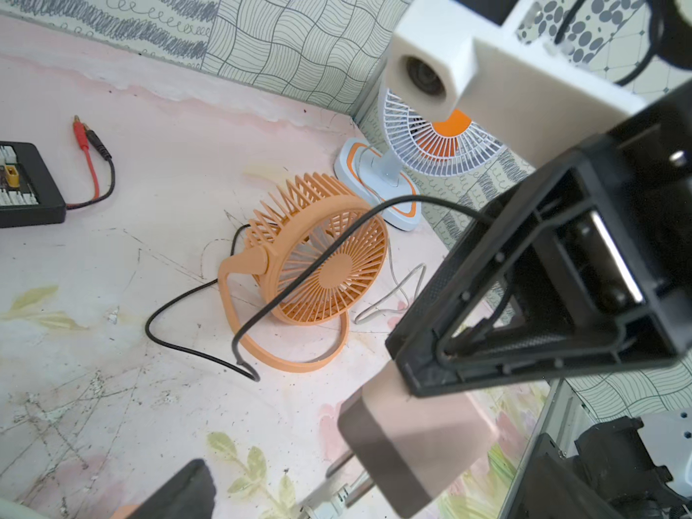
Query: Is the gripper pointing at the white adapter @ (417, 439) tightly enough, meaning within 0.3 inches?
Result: No
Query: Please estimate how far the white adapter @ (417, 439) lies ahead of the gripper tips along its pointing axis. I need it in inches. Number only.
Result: 0.9
